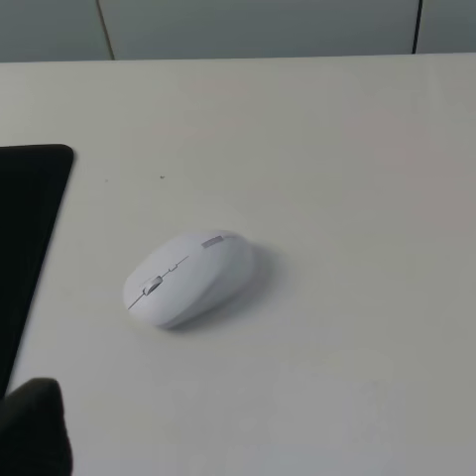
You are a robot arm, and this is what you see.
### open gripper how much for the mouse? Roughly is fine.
0.06 m

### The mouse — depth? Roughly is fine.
0.42 m

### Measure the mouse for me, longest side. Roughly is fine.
0.10 m

